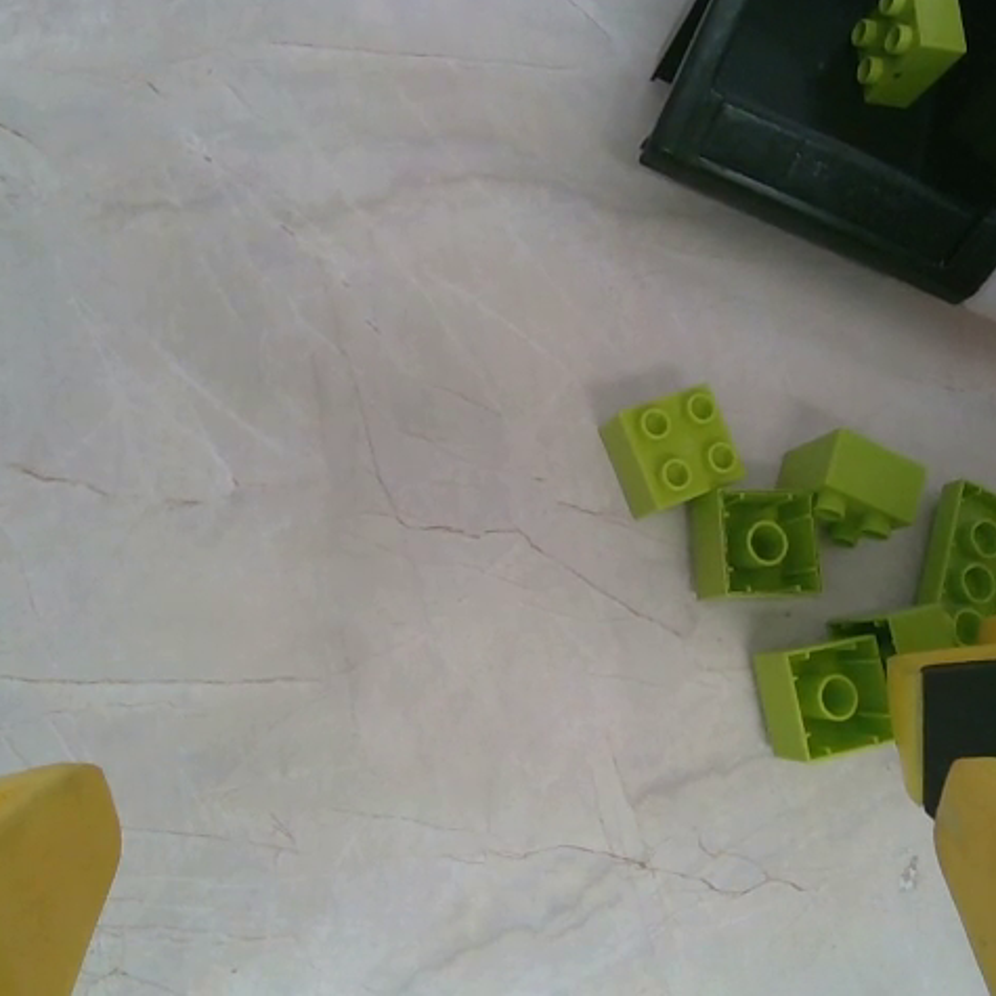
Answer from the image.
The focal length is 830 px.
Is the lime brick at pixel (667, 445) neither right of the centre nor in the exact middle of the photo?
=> no
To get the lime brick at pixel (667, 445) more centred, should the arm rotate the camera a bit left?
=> no
